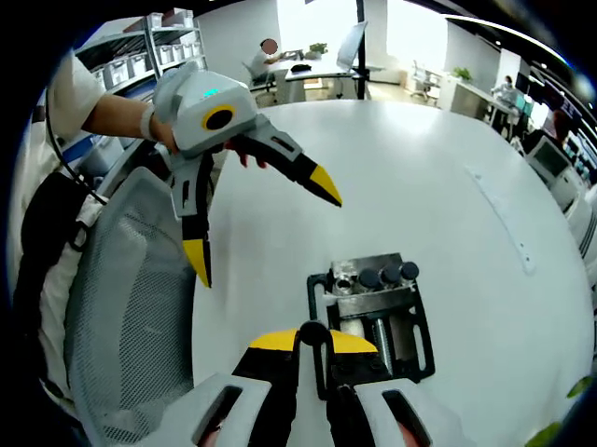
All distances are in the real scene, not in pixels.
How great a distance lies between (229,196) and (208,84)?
0.251 meters

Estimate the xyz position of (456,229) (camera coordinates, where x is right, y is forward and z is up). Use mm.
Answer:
(252, 271, 14)

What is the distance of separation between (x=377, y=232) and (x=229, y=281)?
0.221 metres

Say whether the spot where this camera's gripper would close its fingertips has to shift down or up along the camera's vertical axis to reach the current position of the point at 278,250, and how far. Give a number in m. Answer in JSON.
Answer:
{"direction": "up", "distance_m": 0.043}

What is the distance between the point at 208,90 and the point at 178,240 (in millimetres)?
278

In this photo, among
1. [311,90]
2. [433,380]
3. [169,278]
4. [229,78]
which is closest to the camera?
[229,78]

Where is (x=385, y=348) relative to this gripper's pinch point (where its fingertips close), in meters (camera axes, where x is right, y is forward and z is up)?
(0.070, 0.034, -0.046)

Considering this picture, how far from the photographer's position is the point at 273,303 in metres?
0.231

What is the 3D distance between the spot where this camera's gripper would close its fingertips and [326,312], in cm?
10.0

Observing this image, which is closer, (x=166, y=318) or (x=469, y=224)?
(x=166, y=318)

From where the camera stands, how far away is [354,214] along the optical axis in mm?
298

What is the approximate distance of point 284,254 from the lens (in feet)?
0.878

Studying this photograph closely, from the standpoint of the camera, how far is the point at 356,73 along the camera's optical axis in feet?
1.987

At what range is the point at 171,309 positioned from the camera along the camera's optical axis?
0.760 feet

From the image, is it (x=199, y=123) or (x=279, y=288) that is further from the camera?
(x=279, y=288)

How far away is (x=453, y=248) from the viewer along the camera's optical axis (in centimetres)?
25.3

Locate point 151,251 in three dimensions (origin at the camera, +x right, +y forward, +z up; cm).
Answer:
(-25.9, 24.9, -2.4)

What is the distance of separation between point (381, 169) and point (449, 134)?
396 mm

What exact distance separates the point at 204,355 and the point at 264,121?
0.286 m

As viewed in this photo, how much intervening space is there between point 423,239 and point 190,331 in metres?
0.390

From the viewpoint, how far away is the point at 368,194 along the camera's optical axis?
320 mm

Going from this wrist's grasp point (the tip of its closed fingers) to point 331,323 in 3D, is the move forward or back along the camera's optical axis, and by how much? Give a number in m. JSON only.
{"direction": "forward", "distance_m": 0.084}

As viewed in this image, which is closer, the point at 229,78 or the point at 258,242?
the point at 229,78

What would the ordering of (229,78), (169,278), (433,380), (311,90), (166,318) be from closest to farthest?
(229,78) < (433,380) < (166,318) < (169,278) < (311,90)

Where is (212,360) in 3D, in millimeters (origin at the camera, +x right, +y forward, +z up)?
(-121, 190, -154)

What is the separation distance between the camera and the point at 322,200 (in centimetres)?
31.8

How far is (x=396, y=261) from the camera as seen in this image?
204mm
